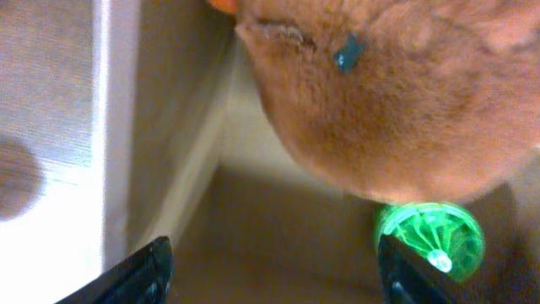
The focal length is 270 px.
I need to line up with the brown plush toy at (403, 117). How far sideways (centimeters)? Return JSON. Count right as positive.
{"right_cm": 4.0}
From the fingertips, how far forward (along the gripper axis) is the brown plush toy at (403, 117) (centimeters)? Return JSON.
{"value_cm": 0.5}
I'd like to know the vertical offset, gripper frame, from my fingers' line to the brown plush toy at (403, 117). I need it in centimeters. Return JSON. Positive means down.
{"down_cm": -4.7}
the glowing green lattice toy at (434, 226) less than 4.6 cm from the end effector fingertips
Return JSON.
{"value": false}
